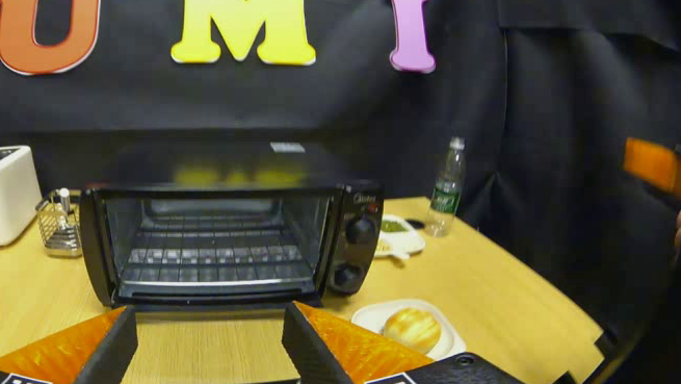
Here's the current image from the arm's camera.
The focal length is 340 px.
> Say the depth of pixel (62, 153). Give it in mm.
Roughly 508 mm
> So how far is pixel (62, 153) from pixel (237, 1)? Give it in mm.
Roughly 548 mm
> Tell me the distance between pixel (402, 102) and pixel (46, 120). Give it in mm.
Roughly 847 mm
